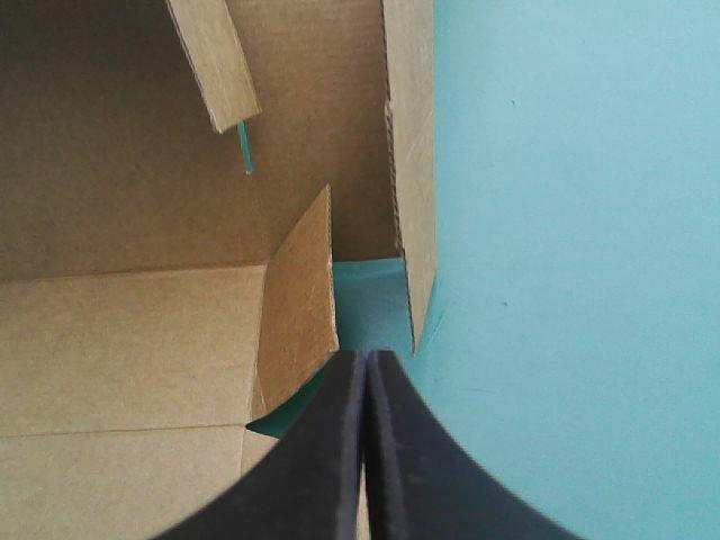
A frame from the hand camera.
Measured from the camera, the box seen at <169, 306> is 345 millimetres away.
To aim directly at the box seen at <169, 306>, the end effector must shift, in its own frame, down.
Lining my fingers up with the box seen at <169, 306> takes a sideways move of 119 millimetres left.
